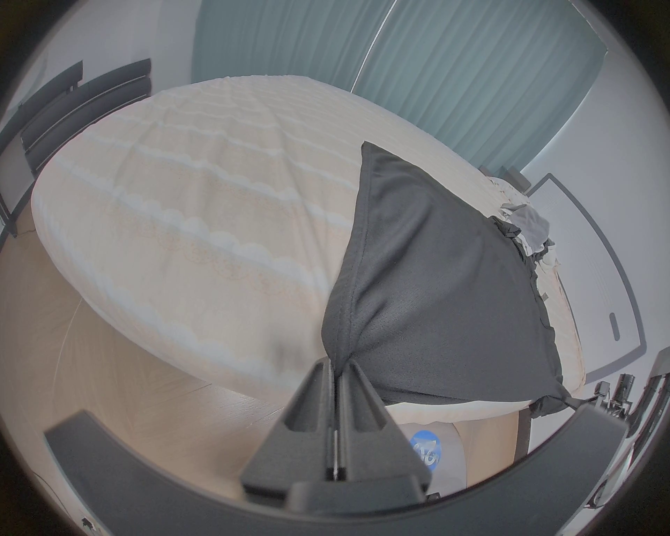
pixel (196, 236) range from camera:
12.4 cm
pixel (264, 114) range from camera:
27.3 cm
pixel (399, 114) range from camera:
116.5 cm
pixel (178, 187) range from camera:
13.6 cm
pixel (358, 176) range from camera:
24.8 cm
pixel (229, 407) range from camera:
36.8 cm
viewer distance to pixel (244, 351):
10.7 cm
